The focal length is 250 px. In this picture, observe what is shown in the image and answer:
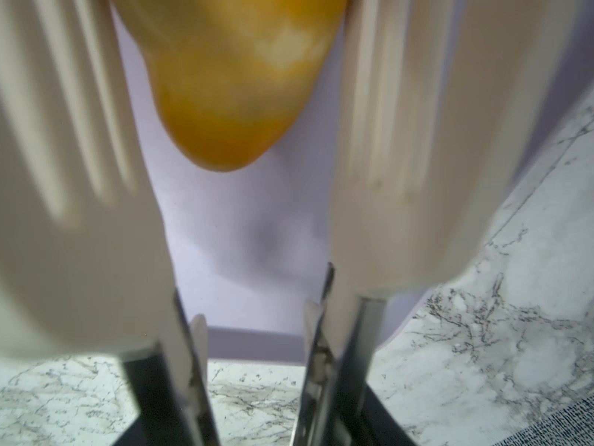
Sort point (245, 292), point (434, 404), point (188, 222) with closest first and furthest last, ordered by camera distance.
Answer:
point (188, 222) → point (245, 292) → point (434, 404)

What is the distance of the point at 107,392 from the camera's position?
0.461ft

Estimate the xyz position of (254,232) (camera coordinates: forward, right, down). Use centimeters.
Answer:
(10.4, -1.9, 0.4)

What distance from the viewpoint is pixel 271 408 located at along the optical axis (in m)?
0.19

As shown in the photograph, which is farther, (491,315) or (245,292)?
(491,315)

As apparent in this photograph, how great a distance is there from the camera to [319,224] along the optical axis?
0.11 meters

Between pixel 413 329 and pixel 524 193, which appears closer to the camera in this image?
pixel 524 193

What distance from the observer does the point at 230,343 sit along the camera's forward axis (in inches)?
5.15

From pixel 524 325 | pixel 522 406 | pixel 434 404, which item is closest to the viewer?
pixel 524 325

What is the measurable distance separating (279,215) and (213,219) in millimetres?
27

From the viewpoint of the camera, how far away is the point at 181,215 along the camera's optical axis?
0.09m

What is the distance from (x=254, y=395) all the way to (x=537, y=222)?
195 mm

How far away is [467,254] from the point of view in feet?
0.46

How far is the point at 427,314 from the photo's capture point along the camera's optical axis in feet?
0.56

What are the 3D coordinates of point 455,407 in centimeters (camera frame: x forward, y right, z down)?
(26.5, 14.9, 16.4)

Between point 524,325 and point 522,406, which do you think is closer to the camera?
point 524,325

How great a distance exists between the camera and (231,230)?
0.10 metres

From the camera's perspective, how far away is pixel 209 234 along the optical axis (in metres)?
0.10

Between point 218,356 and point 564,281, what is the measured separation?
221 mm

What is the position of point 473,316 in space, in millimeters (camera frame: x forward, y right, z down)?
(184, 115, 57)

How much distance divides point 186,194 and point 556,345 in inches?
12.14

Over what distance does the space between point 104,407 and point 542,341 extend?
32.4 cm

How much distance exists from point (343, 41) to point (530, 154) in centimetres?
9.9
